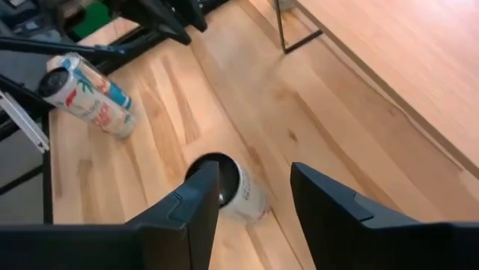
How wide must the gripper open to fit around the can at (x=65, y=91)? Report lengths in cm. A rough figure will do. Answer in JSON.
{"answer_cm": 5}
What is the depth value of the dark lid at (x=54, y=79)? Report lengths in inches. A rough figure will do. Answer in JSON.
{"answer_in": 14}
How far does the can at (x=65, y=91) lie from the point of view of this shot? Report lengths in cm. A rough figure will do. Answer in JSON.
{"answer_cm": 35}
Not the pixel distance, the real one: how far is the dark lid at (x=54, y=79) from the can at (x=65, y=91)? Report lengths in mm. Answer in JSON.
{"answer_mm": 30}
